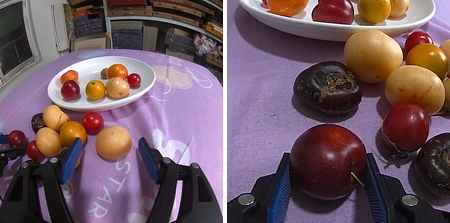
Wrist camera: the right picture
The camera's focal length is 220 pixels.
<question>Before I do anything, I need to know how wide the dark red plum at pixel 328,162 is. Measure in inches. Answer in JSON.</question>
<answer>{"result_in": 1.5}</answer>
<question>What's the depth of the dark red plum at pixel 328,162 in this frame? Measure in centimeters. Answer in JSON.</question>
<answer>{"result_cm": 9.6}</answer>
